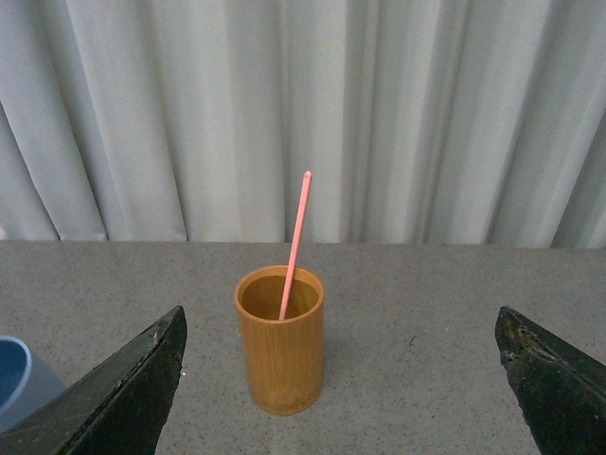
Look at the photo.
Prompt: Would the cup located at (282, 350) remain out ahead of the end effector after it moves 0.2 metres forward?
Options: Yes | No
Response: No

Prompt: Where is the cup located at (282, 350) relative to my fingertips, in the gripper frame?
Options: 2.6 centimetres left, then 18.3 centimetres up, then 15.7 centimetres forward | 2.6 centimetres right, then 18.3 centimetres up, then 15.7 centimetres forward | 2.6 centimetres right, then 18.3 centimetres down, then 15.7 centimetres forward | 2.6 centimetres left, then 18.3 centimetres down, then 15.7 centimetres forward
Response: 2.6 centimetres left, then 18.3 centimetres down, then 15.7 centimetres forward

